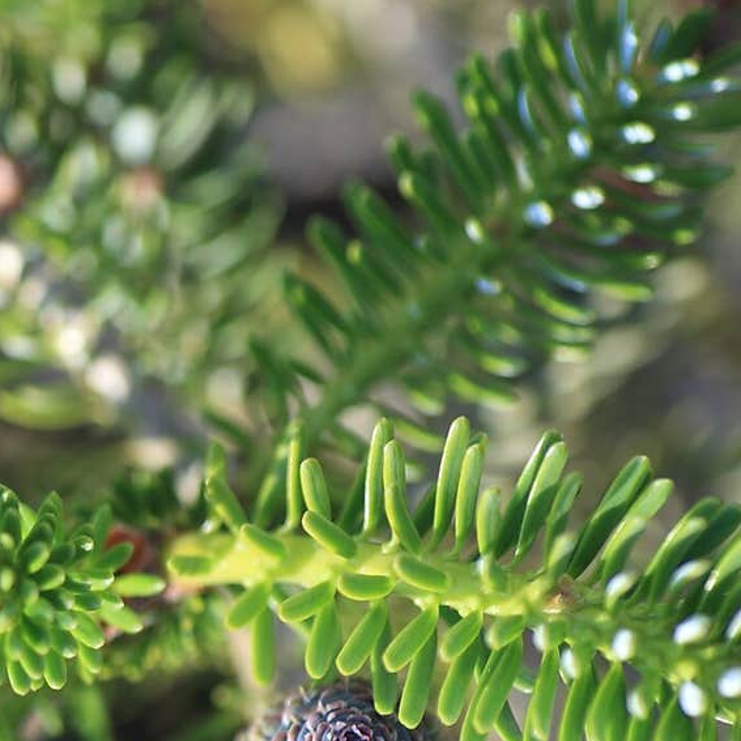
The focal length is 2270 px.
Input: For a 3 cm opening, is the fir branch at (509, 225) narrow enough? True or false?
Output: False.
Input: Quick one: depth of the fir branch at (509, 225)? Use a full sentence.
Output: The estimated depth of the fir branch at (509, 225) from the camera is 32.4 cm.
